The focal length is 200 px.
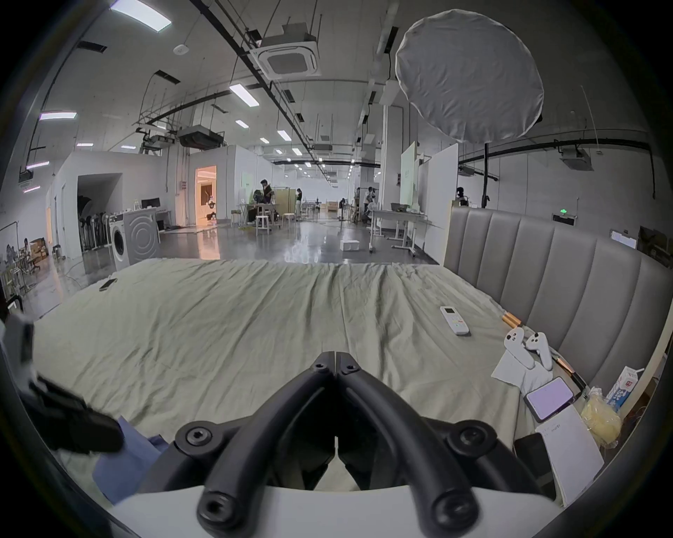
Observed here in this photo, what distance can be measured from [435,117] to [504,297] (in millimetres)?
1058

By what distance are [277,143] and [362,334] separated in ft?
27.999

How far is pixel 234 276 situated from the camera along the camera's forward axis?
2.579 feet

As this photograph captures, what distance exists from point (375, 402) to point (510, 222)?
2.695ft

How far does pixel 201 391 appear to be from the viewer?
0.260 m

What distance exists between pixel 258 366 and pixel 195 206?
8.142m

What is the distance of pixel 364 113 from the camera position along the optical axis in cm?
549.3

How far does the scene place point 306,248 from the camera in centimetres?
352.7

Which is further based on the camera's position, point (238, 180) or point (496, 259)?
point (238, 180)

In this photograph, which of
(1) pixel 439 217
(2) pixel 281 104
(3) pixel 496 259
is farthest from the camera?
(2) pixel 281 104

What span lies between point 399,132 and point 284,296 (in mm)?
6428

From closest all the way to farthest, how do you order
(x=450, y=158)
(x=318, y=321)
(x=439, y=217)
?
(x=318, y=321)
(x=450, y=158)
(x=439, y=217)

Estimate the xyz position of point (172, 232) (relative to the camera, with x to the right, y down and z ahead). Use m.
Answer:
(-5.459, -1.229, 5.091)

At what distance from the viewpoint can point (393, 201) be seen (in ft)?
18.215

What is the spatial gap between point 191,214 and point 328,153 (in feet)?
19.210

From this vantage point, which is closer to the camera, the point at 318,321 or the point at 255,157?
the point at 318,321

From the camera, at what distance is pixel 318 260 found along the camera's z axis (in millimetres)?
2846

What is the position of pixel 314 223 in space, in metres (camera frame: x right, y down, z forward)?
(-0.737, -1.473, 6.340)

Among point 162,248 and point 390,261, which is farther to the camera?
point 162,248

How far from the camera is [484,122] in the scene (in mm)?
691

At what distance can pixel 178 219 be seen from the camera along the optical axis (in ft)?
18.445

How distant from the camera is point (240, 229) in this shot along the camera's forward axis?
5273 millimetres

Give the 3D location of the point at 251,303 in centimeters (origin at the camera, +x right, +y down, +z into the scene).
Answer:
(-26.9, 10.9, 58.3)
